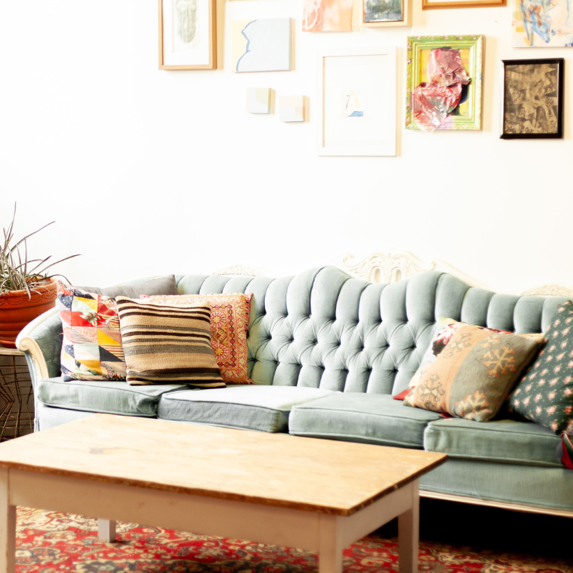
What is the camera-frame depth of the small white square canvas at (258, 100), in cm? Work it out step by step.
Opposite edges: (258, 87), (258, 113)
Real size across the view ≈ 12.0 cm
Size in pixels = 113 - 87 = 26 px
Focal length ≈ 880 px
Distance = focal length · real size / size in pixels = 880 · 12.0 / 26 = 406.2 cm
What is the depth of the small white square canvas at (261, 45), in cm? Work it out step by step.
Opposite edges: (232, 45), (290, 45)
Real size across the view ≈ 27.0 cm
Size in pixels = 290 - 232 = 58 px
Distance = focal length · real size / size in pixels = 880 · 27.0 / 58 = 409.7 cm
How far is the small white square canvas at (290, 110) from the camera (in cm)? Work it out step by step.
Opposite edges: (292, 95), (292, 121)
Real size across the view ≈ 11.9 cm
Size in pixels = 121 - 95 = 26 px
Distance = focal length · real size / size in pixels = 880 · 11.9 / 26 = 402.8 cm
